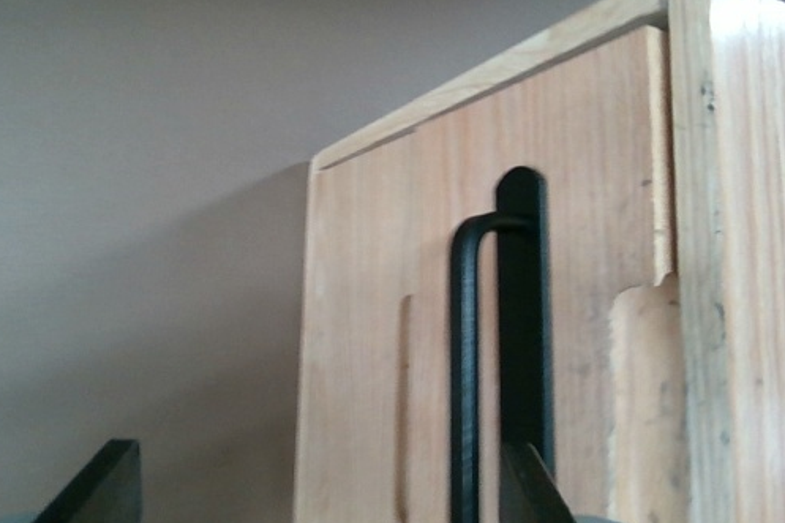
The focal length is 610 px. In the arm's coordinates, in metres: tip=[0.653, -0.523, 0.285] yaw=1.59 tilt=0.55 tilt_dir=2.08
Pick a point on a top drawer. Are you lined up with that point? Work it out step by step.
Top drawer: at (547, 361)
Where the gripper would land: (142, 336)
Error right in the image ≈ 0.096 m
Error up in the image ≈ 0.007 m, ignoring height (the point only appears below the landing spot because of the viewpoint)
Image right, in the arm's axes = (cos(yaw), sin(yaw)) = (cos(1.59), sin(1.59)) = (-0.019, 1.000)
Image up, in the arm's axes = (-sin(yaw), cos(yaw)) = (-1.000, -0.019)
Move = error right × image right + error up × image up = 0.096 × (-0.019, 1.000) + 0.007 × (-1.000, -0.019) = (-0.009, 0.096) m
Goal = tip + move = (0.653, -0.523) + (-0.009, 0.096) = (0.644, -0.427) m
Length of the move = √((-0.009)² + 0.096²) = 0.096 m
Lined up (within 0.02 m)? 0.096 ≥ 0.02, so no
